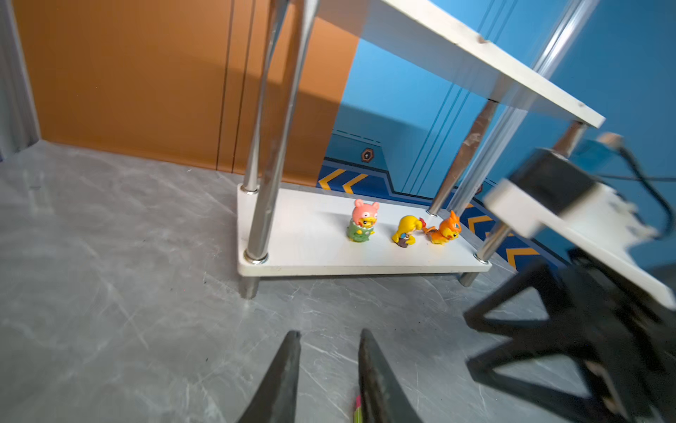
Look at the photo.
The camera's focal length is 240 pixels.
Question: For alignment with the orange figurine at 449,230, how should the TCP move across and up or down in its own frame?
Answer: 23.3 centimetres to the right / 15.1 centimetres down

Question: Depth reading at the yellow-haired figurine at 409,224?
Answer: About 41.1 centimetres

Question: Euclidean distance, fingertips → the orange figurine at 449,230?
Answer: About 42.4 centimetres

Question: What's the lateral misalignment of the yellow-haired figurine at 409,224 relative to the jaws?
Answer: 14.3 centimetres to the right

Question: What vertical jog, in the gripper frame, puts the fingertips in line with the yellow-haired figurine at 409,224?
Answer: 12.1 centimetres down

